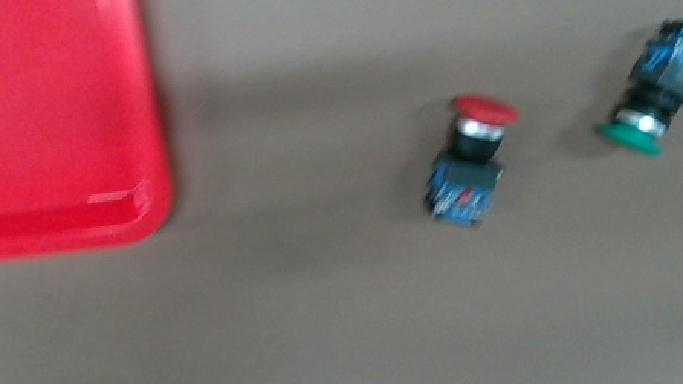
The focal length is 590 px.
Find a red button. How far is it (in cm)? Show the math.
Location: (492, 112)
Edge pixels: (455, 102), (517, 118)
Span in pixels = √((517 - 455)² + (118 - 102)²) = 64 px
Real span ≈ 3.8 cm
Distance from the camera = focal length × real span / span in pixels = 590 × 3.8 / 64 = 35.0 cm
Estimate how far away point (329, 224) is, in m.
0.41
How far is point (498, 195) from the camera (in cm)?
40.5
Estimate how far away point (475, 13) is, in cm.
36.2
